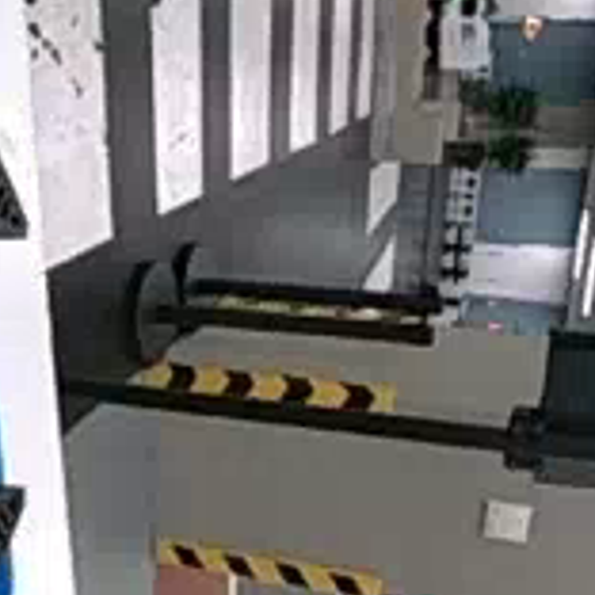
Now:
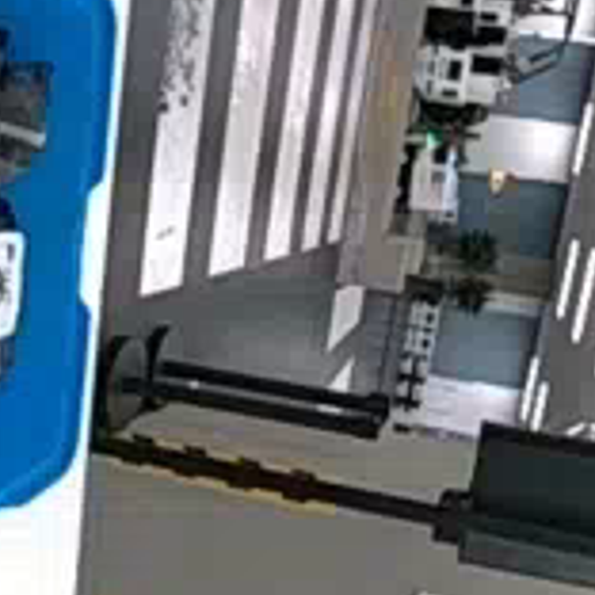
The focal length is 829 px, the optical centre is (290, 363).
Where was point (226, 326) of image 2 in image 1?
[257, 228]
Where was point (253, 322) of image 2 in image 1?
[285, 218]
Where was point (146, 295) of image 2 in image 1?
[166, 213]
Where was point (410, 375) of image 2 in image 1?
[454, 245]
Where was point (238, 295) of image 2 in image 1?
[266, 194]
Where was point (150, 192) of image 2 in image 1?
[154, 97]
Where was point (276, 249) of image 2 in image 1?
[301, 137]
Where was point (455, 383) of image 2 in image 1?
[501, 247]
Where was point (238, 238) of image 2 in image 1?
[259, 131]
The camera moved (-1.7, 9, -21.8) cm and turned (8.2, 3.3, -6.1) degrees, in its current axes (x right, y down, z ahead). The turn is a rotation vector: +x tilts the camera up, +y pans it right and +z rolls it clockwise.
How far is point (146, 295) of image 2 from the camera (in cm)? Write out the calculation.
In image 1: (166, 213)
Lens distortion: small
Without the rotation = (166, 213) rotated by (-8.2, -3.3, 6.1) degrees = (130, 317)
Disparity in y = 317 - 295 = 22 px
Pixels from centre = 317 - 363 = -46 px
Depth = (focal length · move down - pixels from centre · move ahead) / disparity = (829 · 9 - (-46) · (-21.8)) / 22 = (7461 - 1002.8) / 22 = 6458.2 / 22 = 293.6 cm
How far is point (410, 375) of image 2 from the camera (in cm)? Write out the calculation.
In image 1: (454, 245)
Lens distortion: small
Without the rotation = (454, 245) rotated by (-8.2, -3.3, 6.1) degrees = (409, 380)
Disparity in y = 380 - 375 = 5 px, too small to triangulate
Depth by eye ≈ 1183.4 cm
